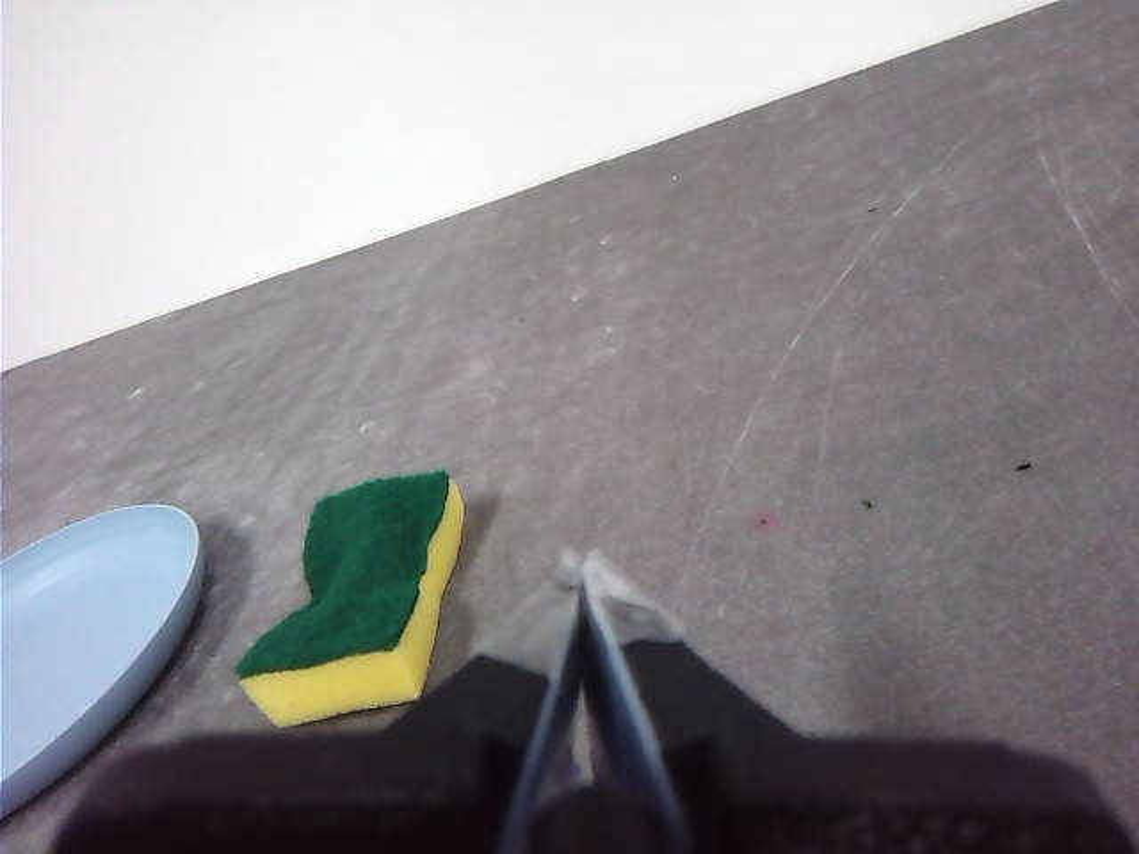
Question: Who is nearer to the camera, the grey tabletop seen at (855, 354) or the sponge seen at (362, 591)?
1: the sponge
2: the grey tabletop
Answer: 1: the sponge

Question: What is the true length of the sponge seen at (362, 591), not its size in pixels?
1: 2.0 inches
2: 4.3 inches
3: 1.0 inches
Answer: 2: 4.3 inches

